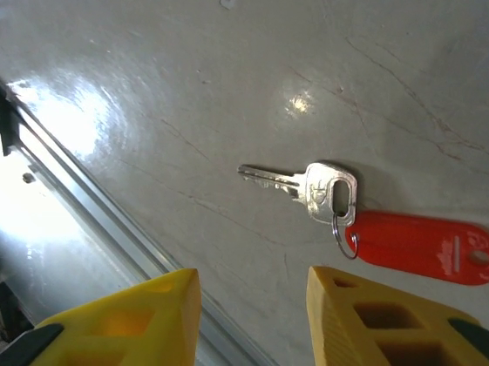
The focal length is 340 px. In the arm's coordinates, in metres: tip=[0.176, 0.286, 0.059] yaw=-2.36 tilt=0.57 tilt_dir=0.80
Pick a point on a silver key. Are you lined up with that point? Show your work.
Silver key: pixel (312, 187)
Where the gripper would land: (323, 198)
Gap right in the image ≈ -0.004 m
Gap up in the image ≈ 0.003 m
Image right, in the arm's axes = (cos(yaw), sin(yaw)) = (cos(-2.36), sin(-2.36)) = (-0.710, -0.704)
Image up, in the arm's axes = (-sin(yaw), cos(yaw)) = (0.704, -0.710)
Move = gap right × image right + gap up × image up = -0.004 × (-0.710, -0.704) + 0.003 × (0.704, -0.710) = (0.005, 0.001) m
New position = tip + move = (0.176, 0.286) + (0.005, 0.001) = (0.181, 0.287) m
Length of the move = √(0.005² + 0.001²) = 0.005 m
Lined up (within 0.02 m)? 0.005 < 0.02, so yes
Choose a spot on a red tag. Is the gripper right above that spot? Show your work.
Red tag: pixel (455, 252)
Where the gripper would land: (323, 198)
Gap right in the image ≈ 0.046 m
Gap up in the image ≈ -0.003 m
Image right, in the arm's axes = (cos(yaw), sin(yaw)) = (cos(-2.36), sin(-2.36)) = (-0.710, -0.704)
Image up, in the arm's axes = (-sin(yaw), cos(yaw)) = (0.704, -0.710)
Move = gap right × image right + gap up × image up = 0.046 × (-0.710, -0.704) + (-0.003) × (0.704, -0.710) = (-0.035, -0.030) m
New position = tip + move = (0.176, 0.286) + (-0.035, -0.030) = (0.141, 0.256) m
Length of the move = √((-0.035)² + (-0.030)²) = 0.046 m
Lined up (within 0.02 m)? 0.046 ≥ 0.02, so no
